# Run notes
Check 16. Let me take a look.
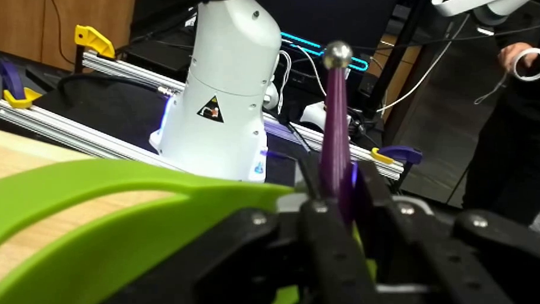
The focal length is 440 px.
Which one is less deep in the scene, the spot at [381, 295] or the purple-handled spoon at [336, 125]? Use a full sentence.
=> In this photo, of the spot at [381, 295] and the purple-handled spoon at [336, 125], the one closer to the camera is the spot at [381, 295].
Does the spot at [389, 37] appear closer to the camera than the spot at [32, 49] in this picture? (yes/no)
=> Yes.
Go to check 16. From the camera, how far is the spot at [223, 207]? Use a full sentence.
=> In camera coordinates, the spot at [223, 207] has a depth of 0.19 metres.
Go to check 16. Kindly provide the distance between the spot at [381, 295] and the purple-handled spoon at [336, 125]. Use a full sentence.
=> The spot at [381, 295] and the purple-handled spoon at [336, 125] sit about 0.08 metres from each other.
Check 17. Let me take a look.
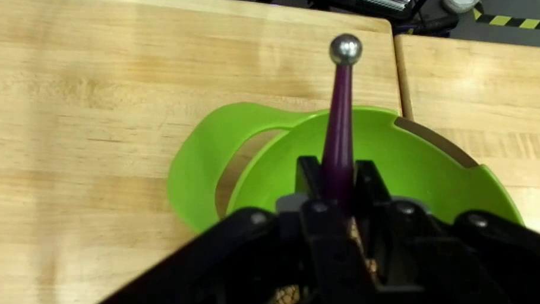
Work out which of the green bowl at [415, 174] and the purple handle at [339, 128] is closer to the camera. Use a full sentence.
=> Between the green bowl at [415, 174] and the purple handle at [339, 128], the one more in the foreground is the purple handle.
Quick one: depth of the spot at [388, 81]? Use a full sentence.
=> From the viewpoint of this photo, the spot at [388, 81] is 0.40 metres away.
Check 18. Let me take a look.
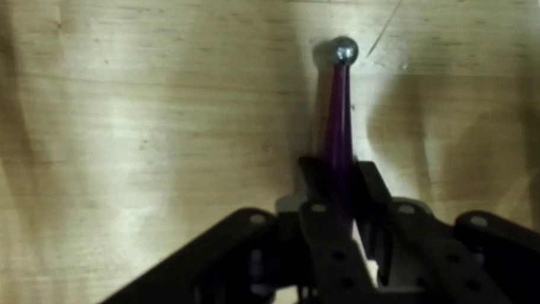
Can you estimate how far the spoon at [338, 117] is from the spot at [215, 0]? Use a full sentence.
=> The real-world distance between the spot at [215, 0] and the spoon at [338, 117] is approximately 0.06 metres.
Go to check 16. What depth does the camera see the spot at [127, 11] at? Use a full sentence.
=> The z-distance from the camera to the spot at [127, 11] is 2.22 metres.
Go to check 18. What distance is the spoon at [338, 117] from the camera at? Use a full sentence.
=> The photo places the spoon at [338, 117] at a depth of 0.16 metres.
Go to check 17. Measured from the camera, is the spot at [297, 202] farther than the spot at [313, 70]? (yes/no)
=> No.
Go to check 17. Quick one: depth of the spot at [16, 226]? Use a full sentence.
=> The camera depth at the spot at [16, 226] is 0.30 metres.
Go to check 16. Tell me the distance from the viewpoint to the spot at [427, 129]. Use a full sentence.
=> Looking through the camera, the spot at [427, 129] is about 2.48 metres away.
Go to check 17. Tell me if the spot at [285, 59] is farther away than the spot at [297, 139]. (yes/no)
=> Yes.
